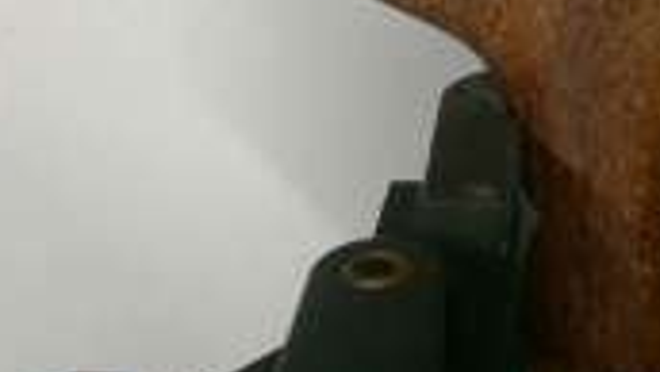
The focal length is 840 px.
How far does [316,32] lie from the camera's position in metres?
0.20

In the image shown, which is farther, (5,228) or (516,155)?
(5,228)

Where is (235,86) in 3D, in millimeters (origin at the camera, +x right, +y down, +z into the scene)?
(-21, -24, 206)

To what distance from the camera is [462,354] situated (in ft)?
0.24

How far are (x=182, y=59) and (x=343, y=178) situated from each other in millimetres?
51

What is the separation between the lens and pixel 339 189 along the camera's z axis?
19.5 centimetres

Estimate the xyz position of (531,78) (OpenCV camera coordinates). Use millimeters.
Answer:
(19, -10, 77)

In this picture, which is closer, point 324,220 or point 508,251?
point 508,251

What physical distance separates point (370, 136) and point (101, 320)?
0.248 feet

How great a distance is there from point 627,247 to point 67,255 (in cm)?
16.6

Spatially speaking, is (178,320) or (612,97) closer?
(612,97)

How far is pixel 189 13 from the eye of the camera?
21.1cm

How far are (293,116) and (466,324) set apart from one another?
5.19 inches

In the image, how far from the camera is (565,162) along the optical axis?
7.7 cm

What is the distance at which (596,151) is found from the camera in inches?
2.97

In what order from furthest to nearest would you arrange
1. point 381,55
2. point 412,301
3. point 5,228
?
point 5,228 → point 381,55 → point 412,301

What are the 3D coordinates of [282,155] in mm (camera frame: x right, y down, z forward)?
(-10, -7, 200)

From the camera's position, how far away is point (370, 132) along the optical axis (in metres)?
0.19

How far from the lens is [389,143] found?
0.628 ft

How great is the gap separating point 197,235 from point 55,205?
0.123 feet

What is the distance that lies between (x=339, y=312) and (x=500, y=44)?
0.03 meters

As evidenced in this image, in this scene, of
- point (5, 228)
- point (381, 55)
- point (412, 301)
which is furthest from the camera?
point (5, 228)

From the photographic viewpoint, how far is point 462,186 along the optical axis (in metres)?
0.07
